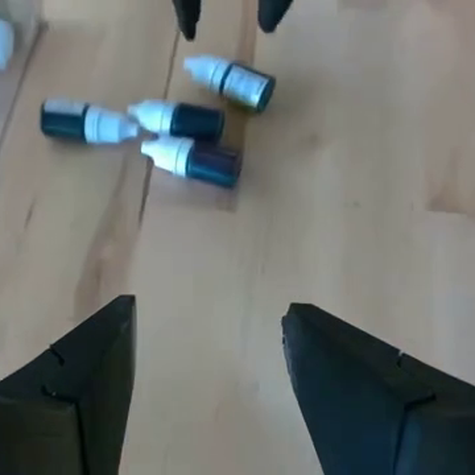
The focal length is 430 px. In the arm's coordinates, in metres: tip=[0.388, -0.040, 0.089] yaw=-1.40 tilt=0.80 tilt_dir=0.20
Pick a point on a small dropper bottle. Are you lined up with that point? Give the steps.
Small dropper bottle: at (205, 162)
Where the gripper would land if lowered straight down: (206, 366)
Offset right in the image ≈ 0.002 m
Offset up in the image ≈ 0.086 m
Image right, in the arm's axes = (cos(yaw), sin(yaw)) = (cos(-1.40), sin(-1.40)) = (0.170, -0.985)
Image up, in the arm's axes = (-sin(yaw), cos(yaw)) = (0.985, 0.170)
Move = offset right * image right + offset up * image up = 0.002 * (0.170, -0.985) + 0.086 * (0.985, 0.170) = (0.085, 0.013) m
Target = tip + move = (0.388, -0.040) + (0.085, 0.013) = (0.473, -0.027) m
Distance to move = sqrt(0.085^2 + 0.013^2) = 0.086 m
Lined up (within 0.02 m)? 0.086 >= 0.02, so no
